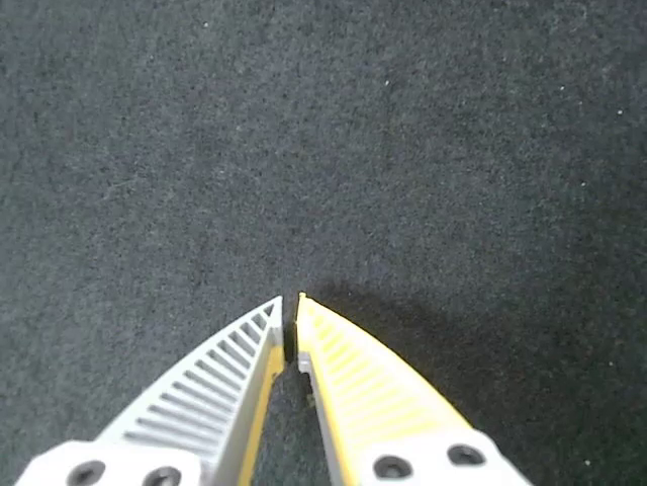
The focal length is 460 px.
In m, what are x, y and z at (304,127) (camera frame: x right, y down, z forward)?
(-0.002, -0.034, 0.141)

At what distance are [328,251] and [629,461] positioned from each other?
101mm

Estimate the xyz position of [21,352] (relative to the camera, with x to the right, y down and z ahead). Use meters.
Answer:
(-0.087, 0.035, 0.138)

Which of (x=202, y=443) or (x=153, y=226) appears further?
(x=153, y=226)

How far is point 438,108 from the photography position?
13.9cm

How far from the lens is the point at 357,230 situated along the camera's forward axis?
137 millimetres

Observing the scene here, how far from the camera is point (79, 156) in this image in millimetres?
143

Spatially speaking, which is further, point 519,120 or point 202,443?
point 519,120

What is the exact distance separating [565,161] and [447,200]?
3.6 centimetres

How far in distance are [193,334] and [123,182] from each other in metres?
0.051

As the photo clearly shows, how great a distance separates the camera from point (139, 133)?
14.0 centimetres

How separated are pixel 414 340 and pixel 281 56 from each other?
0.311 feet

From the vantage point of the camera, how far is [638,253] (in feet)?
0.436

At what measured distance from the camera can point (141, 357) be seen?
134 mm

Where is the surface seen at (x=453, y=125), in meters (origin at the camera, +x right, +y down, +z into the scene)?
(0.042, -0.034, 0.138)

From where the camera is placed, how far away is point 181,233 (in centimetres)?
13.9

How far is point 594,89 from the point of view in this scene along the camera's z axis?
0.451 feet

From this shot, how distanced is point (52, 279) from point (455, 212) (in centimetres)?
12.3

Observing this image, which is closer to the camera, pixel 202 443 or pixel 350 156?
pixel 202 443

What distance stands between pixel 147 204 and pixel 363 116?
7.1 centimetres

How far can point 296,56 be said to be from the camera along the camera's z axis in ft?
0.470
